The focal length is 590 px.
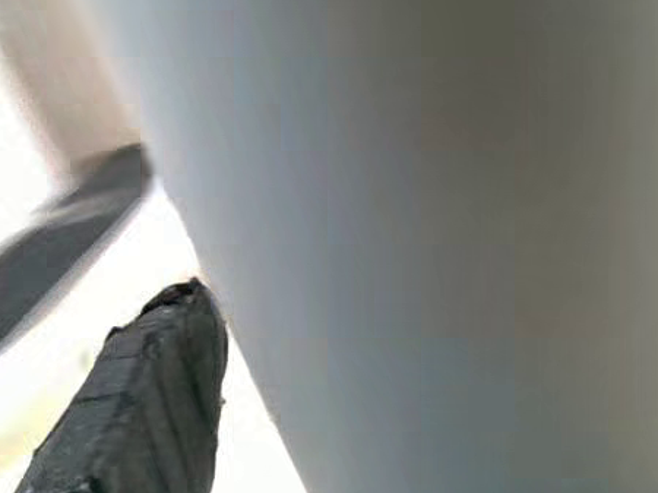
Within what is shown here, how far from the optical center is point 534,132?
45mm

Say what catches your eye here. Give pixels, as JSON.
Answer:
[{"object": "leg", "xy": [445, 207]}]

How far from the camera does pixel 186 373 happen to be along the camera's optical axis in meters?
0.079

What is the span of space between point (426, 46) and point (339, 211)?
0.016 metres

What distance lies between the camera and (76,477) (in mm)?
59

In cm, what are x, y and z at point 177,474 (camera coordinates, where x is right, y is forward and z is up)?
(-1.8, 7.2, -2.7)

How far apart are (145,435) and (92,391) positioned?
0.010 m

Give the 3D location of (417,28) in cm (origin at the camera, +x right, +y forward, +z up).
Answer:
(0.6, 4.1, 1.6)

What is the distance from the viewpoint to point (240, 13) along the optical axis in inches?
1.81

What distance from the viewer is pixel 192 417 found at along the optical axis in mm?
79

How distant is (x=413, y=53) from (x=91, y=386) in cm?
5.7

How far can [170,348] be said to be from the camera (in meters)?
0.077

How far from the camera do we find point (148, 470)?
6.6 centimetres

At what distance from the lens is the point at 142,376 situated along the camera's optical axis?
71mm
